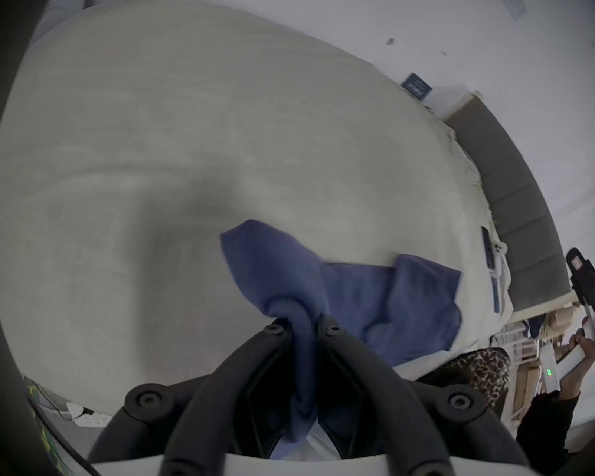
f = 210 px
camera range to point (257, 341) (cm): 8
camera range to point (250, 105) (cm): 29
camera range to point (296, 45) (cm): 48
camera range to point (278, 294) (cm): 12
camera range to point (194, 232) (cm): 21
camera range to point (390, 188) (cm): 38
